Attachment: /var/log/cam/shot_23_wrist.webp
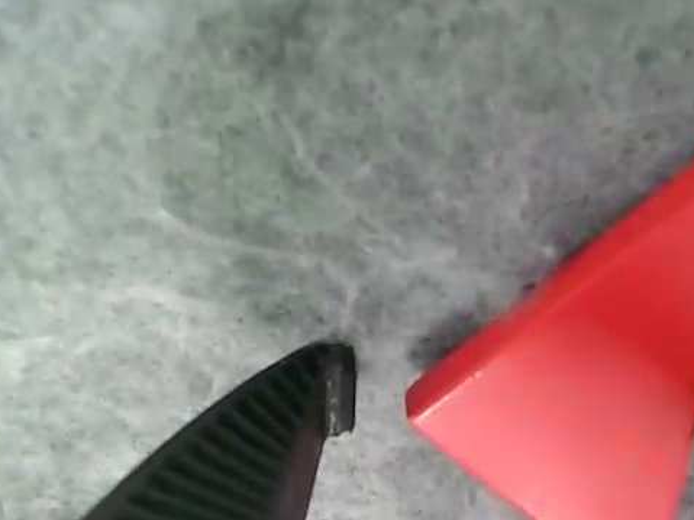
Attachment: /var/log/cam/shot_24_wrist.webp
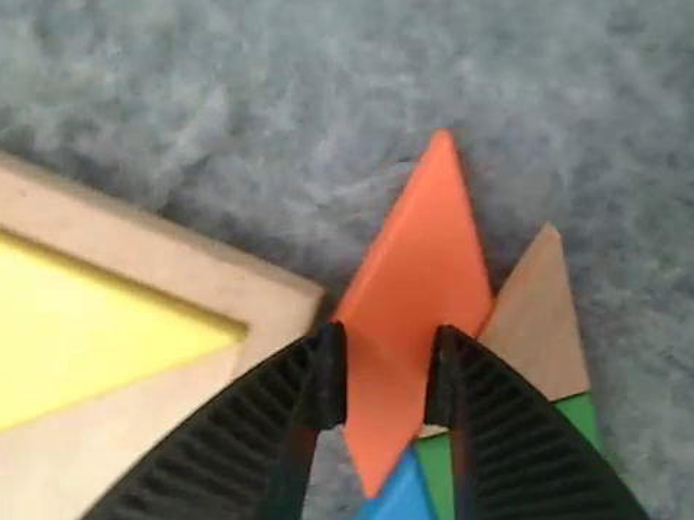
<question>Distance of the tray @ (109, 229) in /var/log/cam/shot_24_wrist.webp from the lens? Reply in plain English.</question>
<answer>It's about 11.7 centimetres away.</answer>
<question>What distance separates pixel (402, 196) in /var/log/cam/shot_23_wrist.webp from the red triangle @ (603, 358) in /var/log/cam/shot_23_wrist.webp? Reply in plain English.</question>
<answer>4.2 centimetres or so.</answer>
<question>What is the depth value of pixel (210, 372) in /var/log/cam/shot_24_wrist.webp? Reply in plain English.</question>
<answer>Looks like 12.6 centimetres.</answer>
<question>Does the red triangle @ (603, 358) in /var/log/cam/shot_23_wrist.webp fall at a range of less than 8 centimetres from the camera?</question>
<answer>No.</answer>
